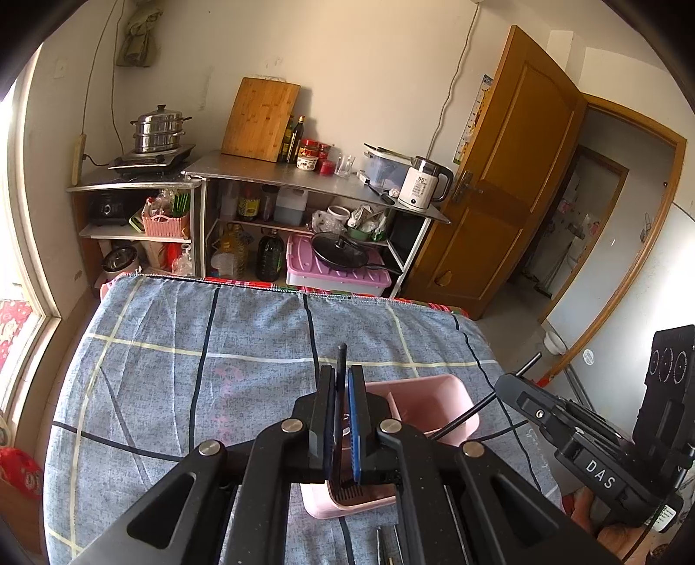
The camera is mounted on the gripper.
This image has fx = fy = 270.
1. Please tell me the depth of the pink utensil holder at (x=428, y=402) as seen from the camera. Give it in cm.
25.6 cm
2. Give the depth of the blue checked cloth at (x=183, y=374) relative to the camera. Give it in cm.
29.9 cm
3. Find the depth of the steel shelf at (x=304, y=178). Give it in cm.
107.4 cm
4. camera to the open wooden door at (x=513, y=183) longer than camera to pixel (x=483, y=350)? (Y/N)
Y
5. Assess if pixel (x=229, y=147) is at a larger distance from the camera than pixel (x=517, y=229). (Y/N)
N
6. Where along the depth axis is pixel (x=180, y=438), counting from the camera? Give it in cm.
23.6 cm
